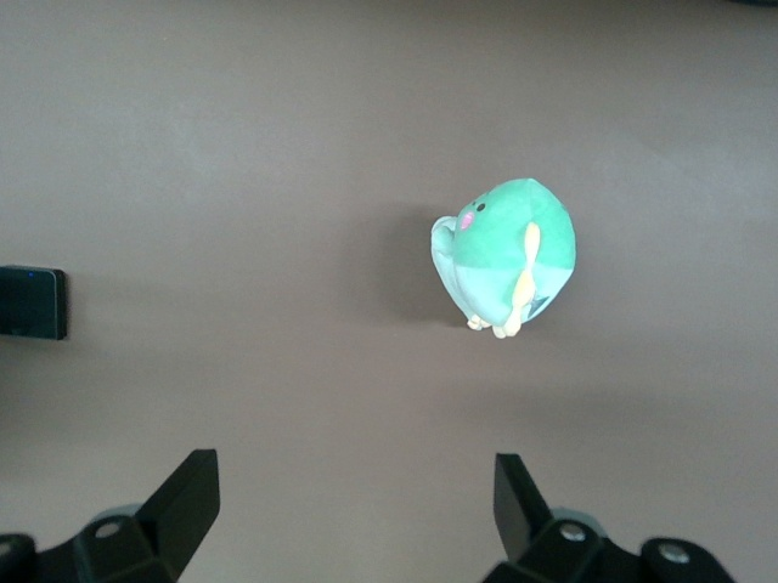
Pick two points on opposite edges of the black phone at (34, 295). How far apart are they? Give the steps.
Physical size ≈ 8.2 cm
Edge pixels: (34, 267), (34, 337)
Apparent size = 337 - 267 = 70 px
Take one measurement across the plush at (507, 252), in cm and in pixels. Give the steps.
Physical size ≈ 10.9 cm
Edge pixels: (477, 198), (541, 312)
Apparent size = √((541 - 477)² + (312 - 198)²) = 131 px
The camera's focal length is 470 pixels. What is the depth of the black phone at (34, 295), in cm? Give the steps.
Depth = focal length × physical size / apparent size = 470 × 8.2 / 70 = 55.1 cm
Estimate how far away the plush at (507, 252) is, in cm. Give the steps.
Depth = focal length × physical size / apparent size = 470 × 10.9 / 131 = 39.1 cm
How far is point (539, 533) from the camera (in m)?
0.11
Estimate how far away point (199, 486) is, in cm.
13.5
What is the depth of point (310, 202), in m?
0.54
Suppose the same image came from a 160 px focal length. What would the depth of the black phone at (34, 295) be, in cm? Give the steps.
Depth = focal length × physical size / apparent size = 160 × 8.2 / 70 = 18.7 cm
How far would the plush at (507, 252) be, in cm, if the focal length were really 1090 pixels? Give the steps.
Depth = focal length × physical size / apparent size = 1090 × 10.9 / 131 = 90.7 cm
